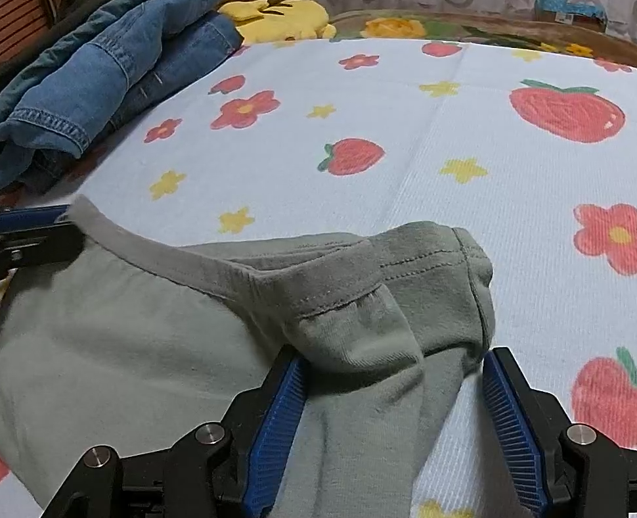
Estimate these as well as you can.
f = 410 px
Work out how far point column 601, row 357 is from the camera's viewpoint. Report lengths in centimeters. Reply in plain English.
About 11.3 centimeters.

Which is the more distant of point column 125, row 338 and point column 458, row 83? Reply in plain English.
It's point column 458, row 83.

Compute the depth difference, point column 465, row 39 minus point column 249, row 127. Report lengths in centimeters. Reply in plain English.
Point column 465, row 39 is 72.7 centimeters farther back.

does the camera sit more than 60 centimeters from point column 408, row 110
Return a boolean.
False

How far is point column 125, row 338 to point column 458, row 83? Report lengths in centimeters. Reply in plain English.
approx 25.7 centimeters

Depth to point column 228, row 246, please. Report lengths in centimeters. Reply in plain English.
It's 18.3 centimeters away.

